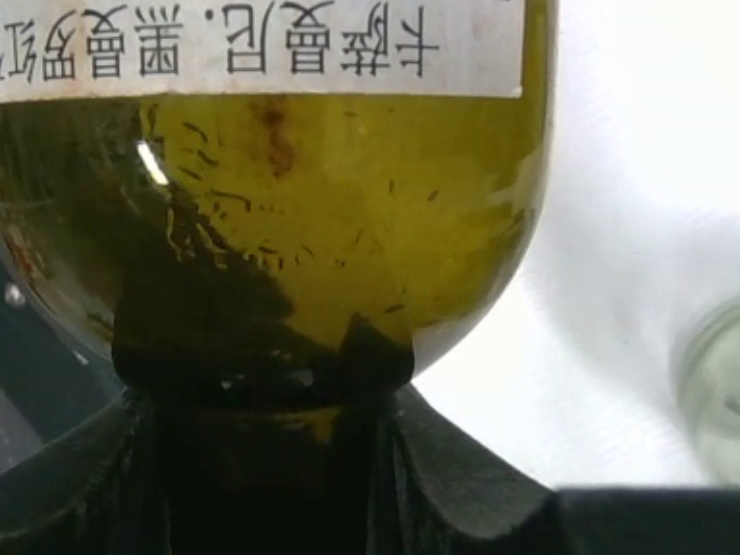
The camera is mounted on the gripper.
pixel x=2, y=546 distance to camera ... 5.2 centimeters.
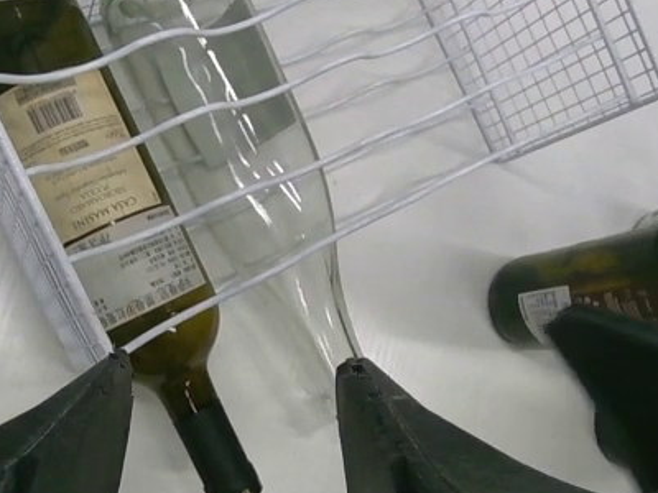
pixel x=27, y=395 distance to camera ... 34.4 centimeters.
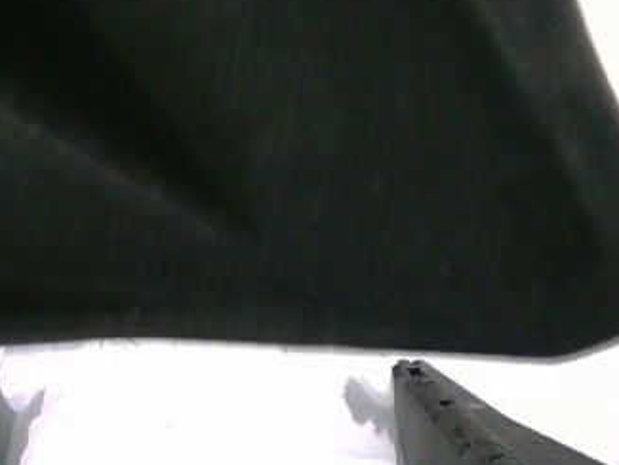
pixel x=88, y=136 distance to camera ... 4.2 centimeters.
